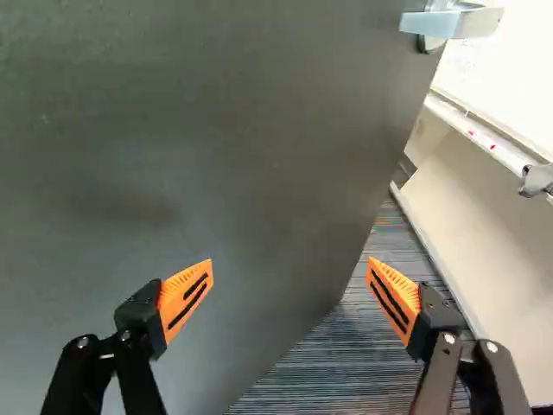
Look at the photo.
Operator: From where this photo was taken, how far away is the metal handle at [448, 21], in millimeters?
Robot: 138 millimeters
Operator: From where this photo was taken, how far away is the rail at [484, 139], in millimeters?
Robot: 698 millimeters
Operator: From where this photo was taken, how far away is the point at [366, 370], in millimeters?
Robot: 770 millimeters
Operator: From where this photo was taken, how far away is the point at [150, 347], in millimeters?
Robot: 110 millimeters
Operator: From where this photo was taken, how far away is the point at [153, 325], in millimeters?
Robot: 112 millimeters
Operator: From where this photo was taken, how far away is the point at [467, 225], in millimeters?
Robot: 942 millimeters
